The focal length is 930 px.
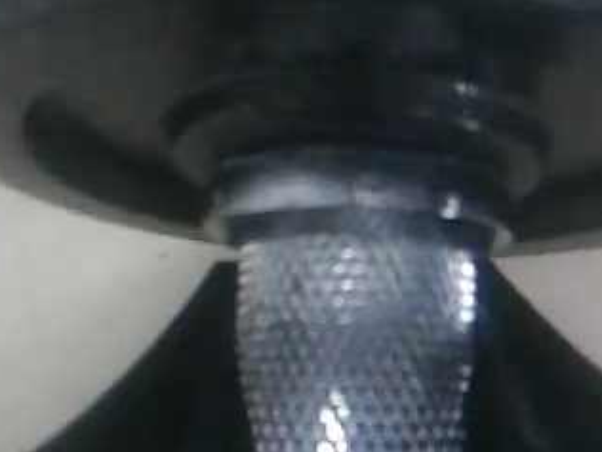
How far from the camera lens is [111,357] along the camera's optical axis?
16.5 cm

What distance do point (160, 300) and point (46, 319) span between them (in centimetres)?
2.1

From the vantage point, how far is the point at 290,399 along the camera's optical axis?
9.1cm

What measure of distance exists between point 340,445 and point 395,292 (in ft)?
0.049

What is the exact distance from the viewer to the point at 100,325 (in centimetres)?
16.7

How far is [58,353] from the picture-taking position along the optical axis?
167 millimetres

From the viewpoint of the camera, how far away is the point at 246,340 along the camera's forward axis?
0.095 metres

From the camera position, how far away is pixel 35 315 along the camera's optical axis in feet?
0.557

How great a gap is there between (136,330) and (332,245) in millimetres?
81

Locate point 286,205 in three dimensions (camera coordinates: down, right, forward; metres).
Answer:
(-0.002, -0.001, 0.093)

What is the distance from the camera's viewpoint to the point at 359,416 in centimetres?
9.0

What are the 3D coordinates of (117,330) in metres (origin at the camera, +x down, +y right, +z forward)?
(0.018, -0.032, 0.166)

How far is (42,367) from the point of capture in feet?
0.549

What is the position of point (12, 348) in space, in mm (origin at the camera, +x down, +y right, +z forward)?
(21, -50, 169)

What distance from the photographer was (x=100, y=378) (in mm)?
164
